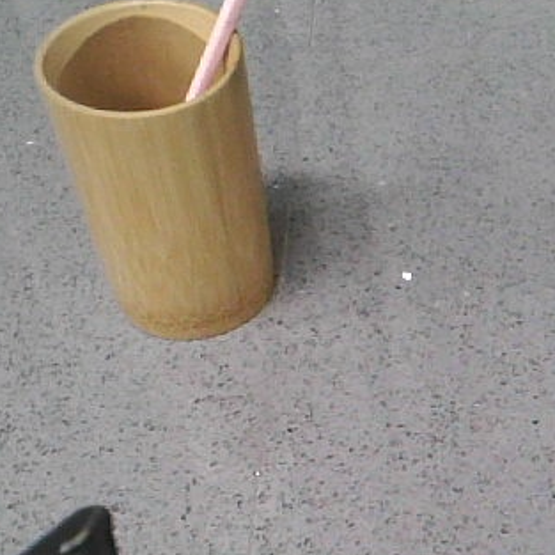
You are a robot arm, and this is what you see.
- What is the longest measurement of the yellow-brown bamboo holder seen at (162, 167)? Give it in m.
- 0.144 metres
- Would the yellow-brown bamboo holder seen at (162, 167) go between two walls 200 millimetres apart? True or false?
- true
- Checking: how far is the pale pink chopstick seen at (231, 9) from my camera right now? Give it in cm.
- 33.6 centimetres
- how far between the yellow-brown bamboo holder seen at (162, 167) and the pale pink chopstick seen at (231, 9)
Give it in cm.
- 6.7 centimetres
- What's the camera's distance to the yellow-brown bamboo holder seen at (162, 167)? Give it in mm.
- 326 millimetres
